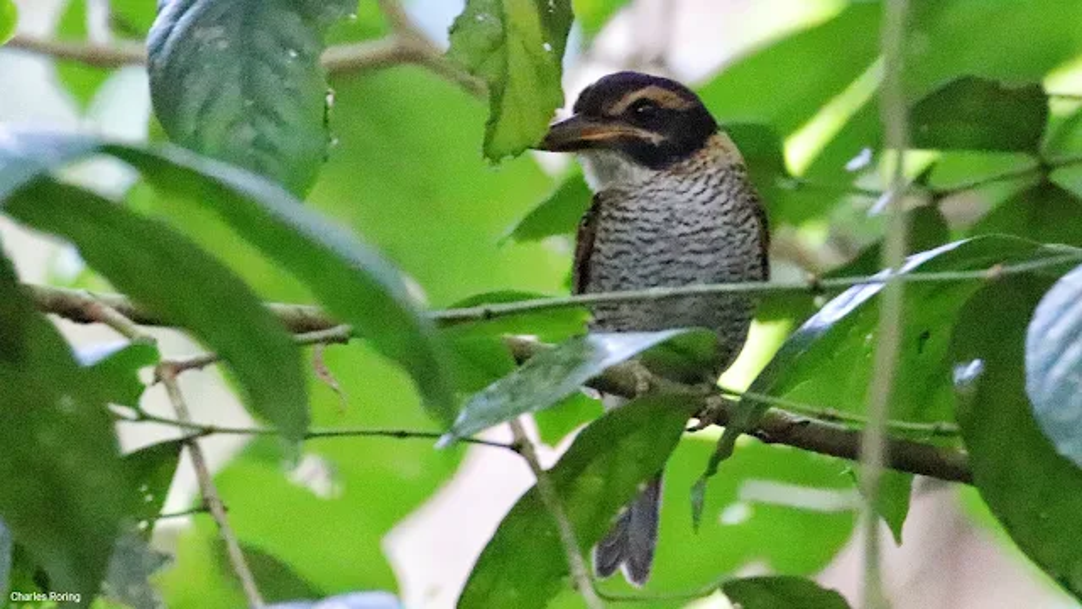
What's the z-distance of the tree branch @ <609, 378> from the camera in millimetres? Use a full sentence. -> From where the picture was taken, the tree branch @ <609, 378> is about 785 mm away.
